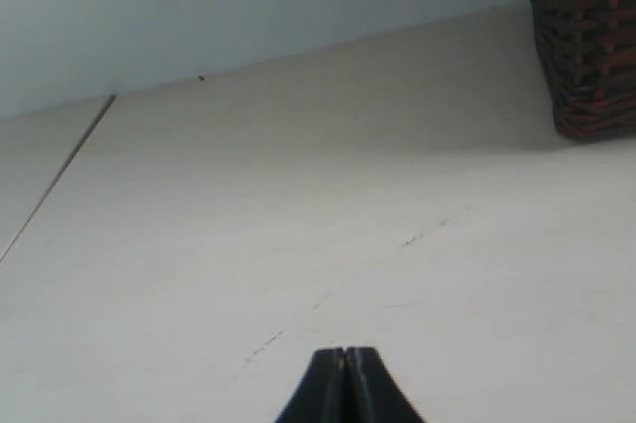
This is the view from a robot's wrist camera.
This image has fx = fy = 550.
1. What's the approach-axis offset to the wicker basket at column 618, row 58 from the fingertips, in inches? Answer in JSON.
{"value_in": 10.5}
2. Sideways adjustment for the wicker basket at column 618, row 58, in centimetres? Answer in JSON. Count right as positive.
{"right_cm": 17.6}
